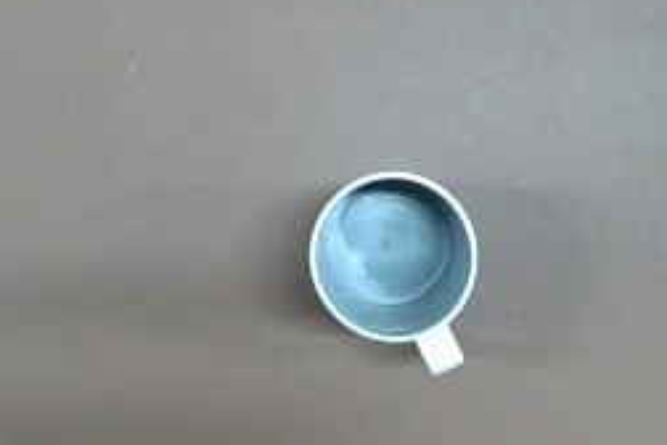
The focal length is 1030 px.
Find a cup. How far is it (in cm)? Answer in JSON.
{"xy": [393, 255], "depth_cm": 59.0}
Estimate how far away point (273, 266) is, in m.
0.59
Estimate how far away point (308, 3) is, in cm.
58.1
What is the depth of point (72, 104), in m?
0.59
